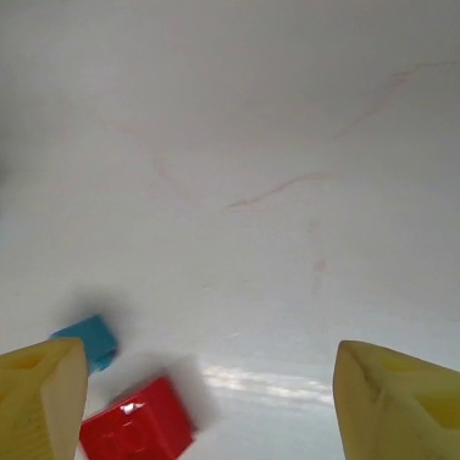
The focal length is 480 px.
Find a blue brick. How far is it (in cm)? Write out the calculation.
Position in the image: (101, 347)
Endpoints: (74, 325), (103, 369)
Size in the image = √((103 - 74)² + (369 - 325)²) = 53 px
True size ≈ 2.5 cm
Depth = focal length × true size / size in the image = 480 × 2.5 / 53 = 22.6 cm
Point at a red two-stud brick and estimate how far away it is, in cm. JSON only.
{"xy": [134, 438], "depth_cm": 20.8}
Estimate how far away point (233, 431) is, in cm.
20.9
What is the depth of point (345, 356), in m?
0.087
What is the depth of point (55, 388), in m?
0.077
